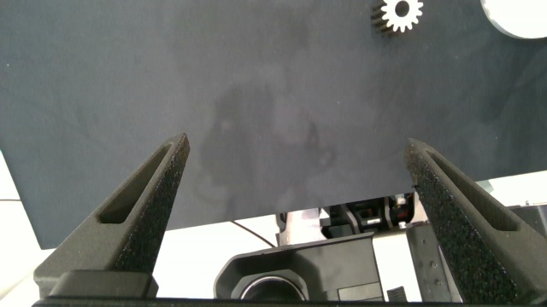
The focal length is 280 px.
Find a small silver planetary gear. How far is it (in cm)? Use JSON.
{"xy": [396, 13], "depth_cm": 28.1}
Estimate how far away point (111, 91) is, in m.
0.283
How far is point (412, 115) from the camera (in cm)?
32.0
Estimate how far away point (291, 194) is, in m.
0.328
